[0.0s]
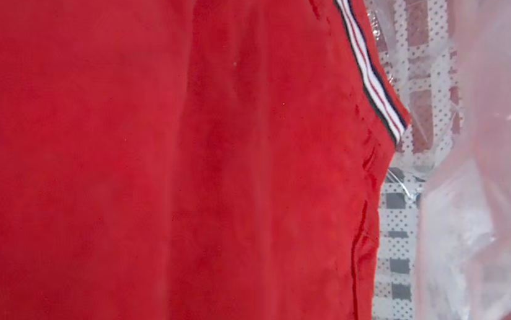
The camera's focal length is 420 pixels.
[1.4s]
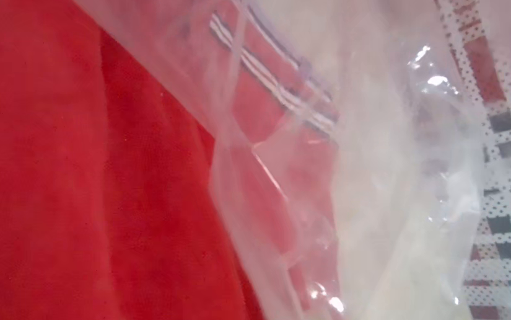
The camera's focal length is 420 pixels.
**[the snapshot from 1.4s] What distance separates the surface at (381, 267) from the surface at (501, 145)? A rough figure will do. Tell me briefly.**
About 0.23 metres.

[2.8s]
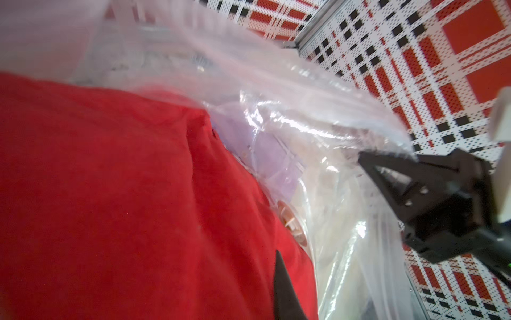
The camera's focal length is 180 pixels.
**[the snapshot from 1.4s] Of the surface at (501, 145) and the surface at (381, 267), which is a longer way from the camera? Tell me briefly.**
Farther: the surface at (501, 145)

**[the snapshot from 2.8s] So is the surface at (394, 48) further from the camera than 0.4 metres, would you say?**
Yep

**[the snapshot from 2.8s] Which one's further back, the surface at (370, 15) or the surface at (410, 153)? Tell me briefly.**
The surface at (370, 15) is the more distant one.

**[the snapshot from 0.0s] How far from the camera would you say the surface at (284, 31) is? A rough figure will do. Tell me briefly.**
Somewhere near 0.17 metres.

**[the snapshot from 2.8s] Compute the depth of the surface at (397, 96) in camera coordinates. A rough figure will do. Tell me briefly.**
Around 0.51 metres.

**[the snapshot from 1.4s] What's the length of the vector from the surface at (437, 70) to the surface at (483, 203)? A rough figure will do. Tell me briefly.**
approx 0.16 metres

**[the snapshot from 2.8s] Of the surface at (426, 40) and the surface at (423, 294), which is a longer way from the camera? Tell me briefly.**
The surface at (423, 294) is further.

